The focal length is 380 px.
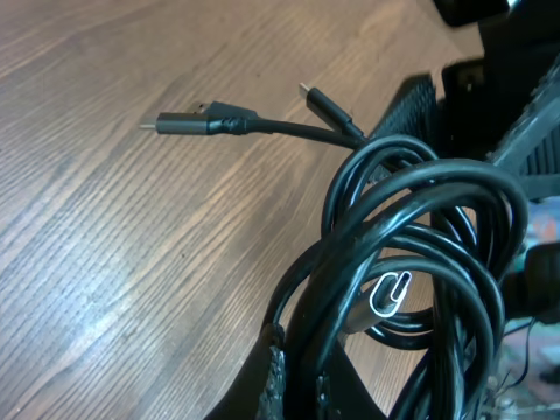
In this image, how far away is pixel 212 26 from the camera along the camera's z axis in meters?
0.52

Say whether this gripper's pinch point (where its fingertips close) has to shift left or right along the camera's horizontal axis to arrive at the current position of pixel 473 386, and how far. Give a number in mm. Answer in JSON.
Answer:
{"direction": "right", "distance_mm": 53}

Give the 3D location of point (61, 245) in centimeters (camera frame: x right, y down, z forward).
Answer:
(-19.1, 3.1, 34.4)

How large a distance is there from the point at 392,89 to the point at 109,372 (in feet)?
1.93

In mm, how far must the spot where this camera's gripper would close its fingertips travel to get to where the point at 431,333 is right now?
53

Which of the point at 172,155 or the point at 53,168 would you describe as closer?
the point at 53,168

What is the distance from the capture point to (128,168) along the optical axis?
0.40m

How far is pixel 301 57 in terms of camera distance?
0.58 m

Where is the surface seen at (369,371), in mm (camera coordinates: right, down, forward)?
(103, 187, 431)

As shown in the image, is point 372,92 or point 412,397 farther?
point 372,92

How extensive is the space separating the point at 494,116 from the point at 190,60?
0.38m

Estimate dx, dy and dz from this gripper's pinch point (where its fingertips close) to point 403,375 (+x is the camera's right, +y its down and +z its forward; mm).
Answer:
(144, 166, 353)

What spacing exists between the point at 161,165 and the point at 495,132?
322mm

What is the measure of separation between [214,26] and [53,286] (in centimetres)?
38.0

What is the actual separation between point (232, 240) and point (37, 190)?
18.5 cm

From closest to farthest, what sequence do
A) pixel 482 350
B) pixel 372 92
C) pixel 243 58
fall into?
pixel 482 350, pixel 243 58, pixel 372 92

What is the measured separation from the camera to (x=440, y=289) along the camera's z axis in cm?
11.5

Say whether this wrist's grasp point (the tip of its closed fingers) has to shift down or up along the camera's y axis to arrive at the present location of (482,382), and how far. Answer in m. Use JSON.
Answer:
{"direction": "down", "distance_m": 0.019}

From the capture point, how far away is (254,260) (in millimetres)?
419

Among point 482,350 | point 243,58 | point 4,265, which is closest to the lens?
point 482,350

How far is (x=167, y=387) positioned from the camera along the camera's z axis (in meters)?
0.34

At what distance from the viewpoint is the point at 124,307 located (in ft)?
1.14

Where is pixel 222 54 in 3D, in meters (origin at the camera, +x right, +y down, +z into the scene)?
(-0.076, -0.207, 0.509)

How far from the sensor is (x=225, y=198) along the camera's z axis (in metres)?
0.43

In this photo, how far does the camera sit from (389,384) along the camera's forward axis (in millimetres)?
435

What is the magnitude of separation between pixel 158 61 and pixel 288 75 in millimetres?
182

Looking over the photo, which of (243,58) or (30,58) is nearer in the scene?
(30,58)
